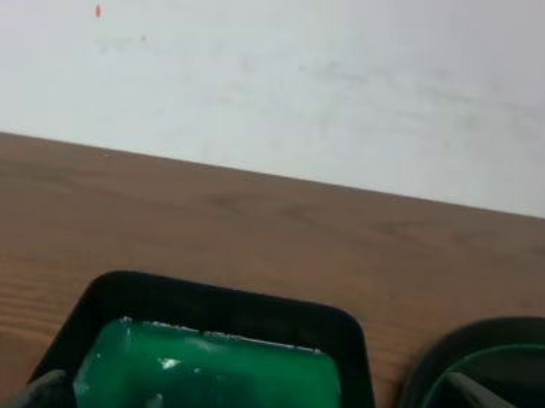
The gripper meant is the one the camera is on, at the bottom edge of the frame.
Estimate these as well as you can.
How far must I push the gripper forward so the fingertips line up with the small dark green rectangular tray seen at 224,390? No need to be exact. about 15 centimetres
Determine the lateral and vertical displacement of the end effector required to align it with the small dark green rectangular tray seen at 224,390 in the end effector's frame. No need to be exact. left 2 centimetres / down 15 centimetres
